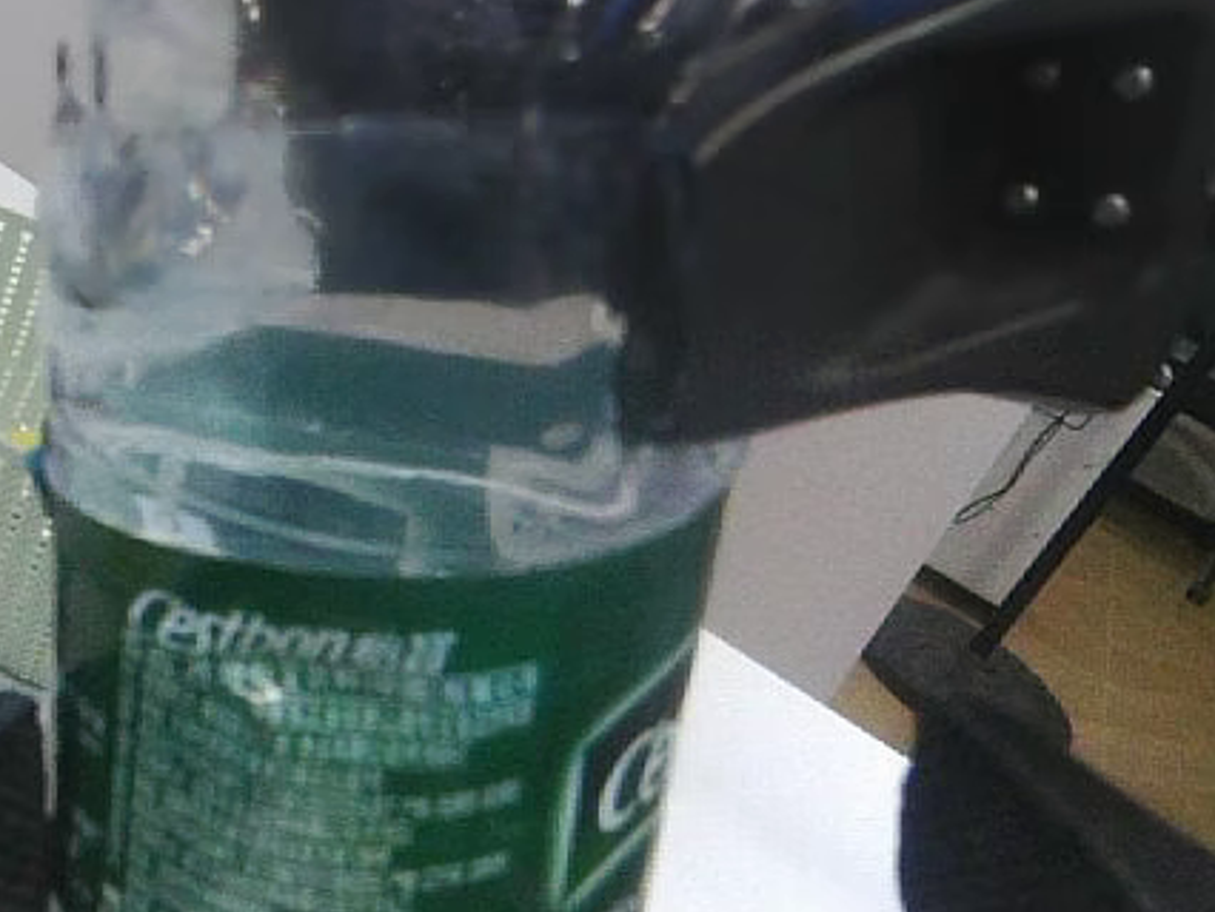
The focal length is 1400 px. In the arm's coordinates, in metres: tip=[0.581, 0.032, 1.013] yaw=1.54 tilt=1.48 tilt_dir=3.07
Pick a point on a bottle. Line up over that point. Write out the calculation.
Bottle: pixel (363, 842)
Going straight down, the gripper lands at: (474, 791)
Error right in the picture ≈ -0.013 m
Error up in the picture ≈ -0.021 m
Picture right, in the arm's axes = (cos(yaw), sin(yaw)) = (cos(1.54), sin(1.54)) = (0.031, 1.000)
Picture up, in the arm's axes = (-sin(yaw), cos(yaw)) = (-1.000, 0.031)
Move = error right × picture right + error up × picture up = -0.013 × (0.031, 1.000) + (-0.021) × (-1.000, 0.031) = (0.021, -0.014) m
Goal = tip + move = (0.581, 0.032) + (0.021, -0.014) = (0.602, 0.018) m
Distance to move = √(0.021² + (-0.014)²) = 0.025 m
Lined up before moving (within 0.02 m)? 0.025 ≥ 0.02, so no
